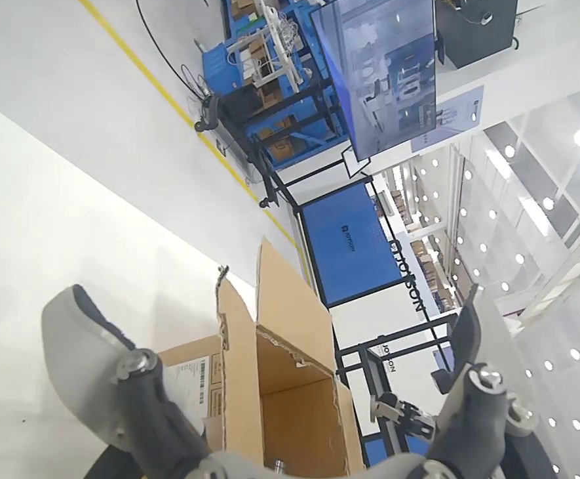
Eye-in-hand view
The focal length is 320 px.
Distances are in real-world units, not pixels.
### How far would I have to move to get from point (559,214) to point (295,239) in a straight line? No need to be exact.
13 feet

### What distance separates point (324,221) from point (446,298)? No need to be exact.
10 feet

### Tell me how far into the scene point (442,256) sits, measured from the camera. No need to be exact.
19 feet

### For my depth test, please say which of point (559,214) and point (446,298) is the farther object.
point (446,298)

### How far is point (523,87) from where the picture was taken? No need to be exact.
11 feet

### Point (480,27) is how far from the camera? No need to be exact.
10 feet

